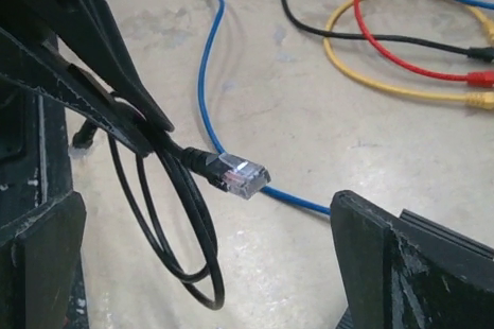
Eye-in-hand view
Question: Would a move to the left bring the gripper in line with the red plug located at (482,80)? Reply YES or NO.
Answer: NO

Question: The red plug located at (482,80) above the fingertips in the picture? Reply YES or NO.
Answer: YES

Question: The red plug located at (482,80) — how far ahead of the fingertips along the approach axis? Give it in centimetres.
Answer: 24.8

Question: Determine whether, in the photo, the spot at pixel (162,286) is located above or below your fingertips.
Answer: below

